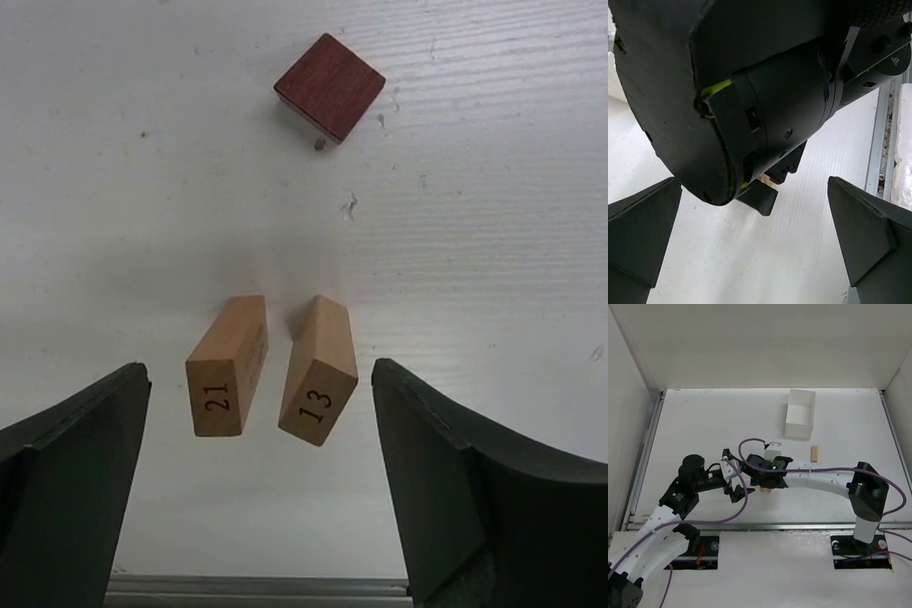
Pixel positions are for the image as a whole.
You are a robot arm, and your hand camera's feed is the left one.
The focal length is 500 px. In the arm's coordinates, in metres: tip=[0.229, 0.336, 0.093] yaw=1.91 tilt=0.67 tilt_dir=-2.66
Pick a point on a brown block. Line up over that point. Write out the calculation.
Brown block: at (329, 84)
Going straight down, the gripper lands at: (283, 319)
Error right in the image ≈ 0.020 m
Error up in the image ≈ 0.089 m
Image right, in the arm's axes = (cos(yaw), sin(yaw)) = (cos(1.91), sin(1.91)) = (-0.333, 0.943)
Image up, in the arm's axes = (-sin(yaw), cos(yaw)) = (-0.943, -0.333)
Move = error right × image right + error up × image up = 0.020 × (-0.333, 0.943) + 0.089 × (-0.943, -0.333) = (-0.091, -0.011) m
Target = tip + move = (0.229, 0.336) + (-0.091, -0.011) = (0.138, 0.325) m
Distance to move = √((-0.091)² + (-0.011)²) = 0.092 m
Lined up before moving (within 0.02 m)? 0.092 ≥ 0.02, so no
